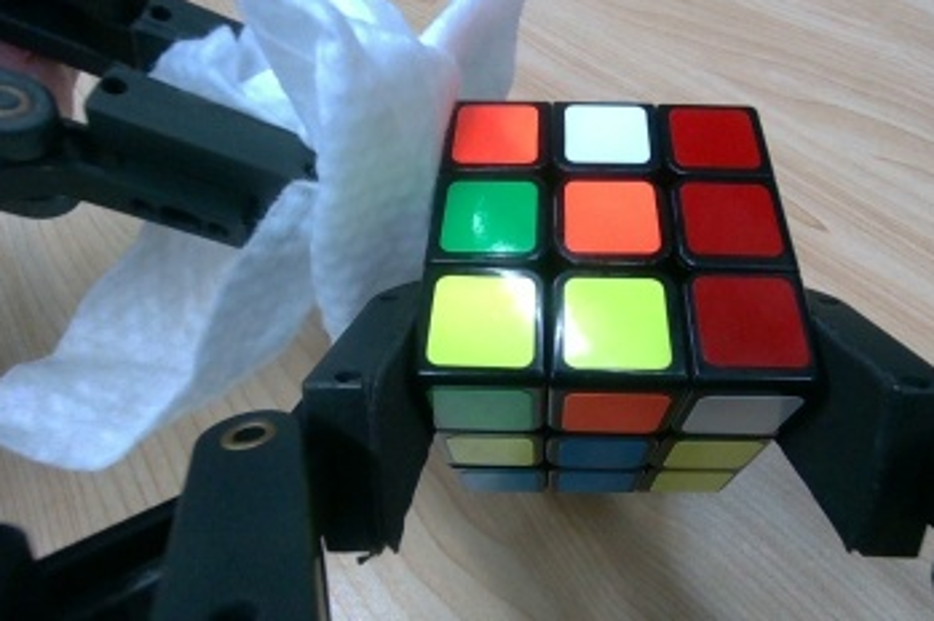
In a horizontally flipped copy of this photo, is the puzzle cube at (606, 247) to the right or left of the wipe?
Left.
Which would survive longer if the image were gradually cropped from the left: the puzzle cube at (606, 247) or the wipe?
The puzzle cube.
